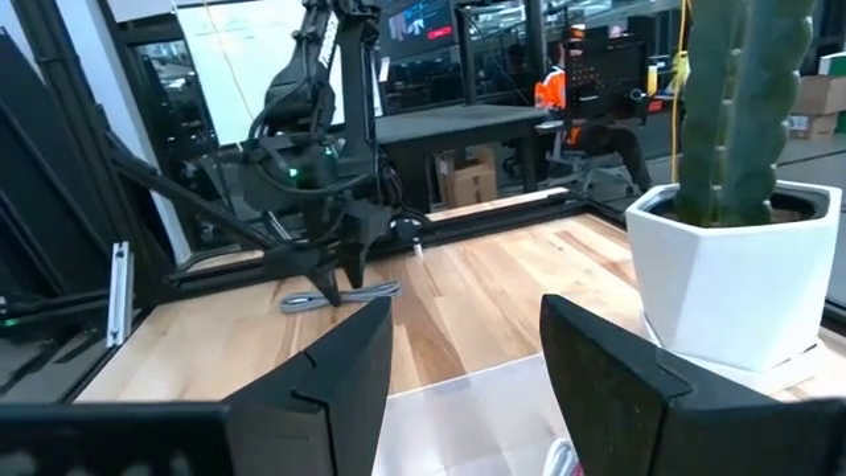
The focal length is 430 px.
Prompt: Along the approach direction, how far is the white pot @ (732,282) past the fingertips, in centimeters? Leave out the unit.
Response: 17.6

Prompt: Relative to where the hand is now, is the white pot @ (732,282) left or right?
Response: right

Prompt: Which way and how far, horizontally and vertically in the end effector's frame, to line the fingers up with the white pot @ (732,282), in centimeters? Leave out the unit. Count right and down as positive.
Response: [20.3, 7.9]

